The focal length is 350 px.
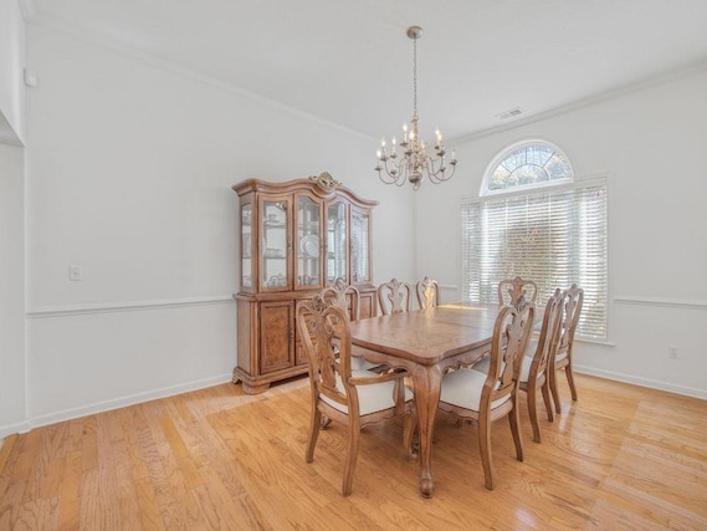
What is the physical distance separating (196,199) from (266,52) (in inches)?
55.5

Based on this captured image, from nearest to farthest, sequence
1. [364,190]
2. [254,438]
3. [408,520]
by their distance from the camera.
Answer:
[408,520]
[254,438]
[364,190]

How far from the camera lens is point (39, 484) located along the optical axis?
6.45 ft

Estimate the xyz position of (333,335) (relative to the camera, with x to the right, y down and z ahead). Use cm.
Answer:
(-10, 38, 191)

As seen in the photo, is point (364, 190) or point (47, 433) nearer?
point (47, 433)

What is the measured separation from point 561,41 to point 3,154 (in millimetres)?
4062

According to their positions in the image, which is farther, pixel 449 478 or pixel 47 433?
pixel 47 433

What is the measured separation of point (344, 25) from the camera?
248 centimetres

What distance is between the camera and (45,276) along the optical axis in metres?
2.63

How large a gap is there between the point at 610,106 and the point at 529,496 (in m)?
3.59

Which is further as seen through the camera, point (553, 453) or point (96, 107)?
point (96, 107)

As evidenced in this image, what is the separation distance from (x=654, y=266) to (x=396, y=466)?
298 centimetres

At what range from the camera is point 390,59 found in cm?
286

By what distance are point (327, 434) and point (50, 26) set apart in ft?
11.6

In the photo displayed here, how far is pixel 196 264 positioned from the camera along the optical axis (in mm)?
3285

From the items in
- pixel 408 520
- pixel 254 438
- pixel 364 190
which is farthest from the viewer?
pixel 364 190

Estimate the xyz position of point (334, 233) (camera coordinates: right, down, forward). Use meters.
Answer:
(-0.20, -0.36, 3.87)

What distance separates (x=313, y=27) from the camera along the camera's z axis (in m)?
2.52

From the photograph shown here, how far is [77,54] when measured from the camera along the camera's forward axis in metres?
2.73

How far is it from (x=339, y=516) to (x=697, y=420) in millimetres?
2739

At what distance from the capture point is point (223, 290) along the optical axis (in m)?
3.43

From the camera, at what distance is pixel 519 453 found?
6.64ft

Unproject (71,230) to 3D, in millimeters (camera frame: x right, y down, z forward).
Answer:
(-2113, -261, 2719)
